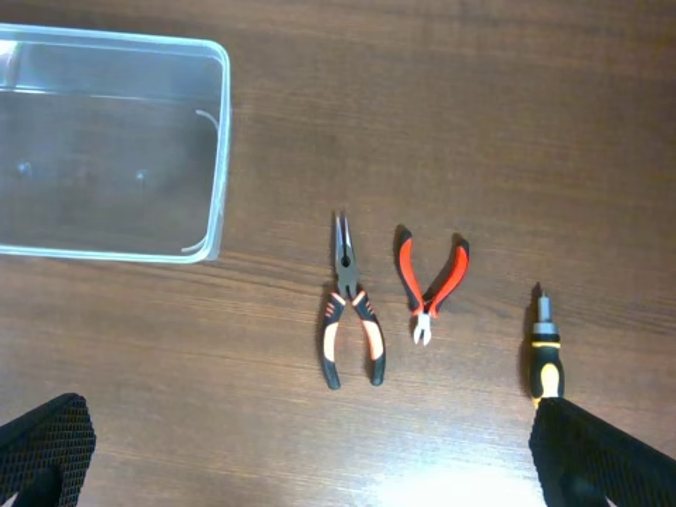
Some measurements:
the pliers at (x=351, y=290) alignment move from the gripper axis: 3.7 centimeters to the right, 14.8 centimeters down.
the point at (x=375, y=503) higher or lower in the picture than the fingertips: Lower.
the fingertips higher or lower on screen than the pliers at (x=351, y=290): Lower.
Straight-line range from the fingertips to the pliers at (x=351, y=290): 35.3 centimeters.
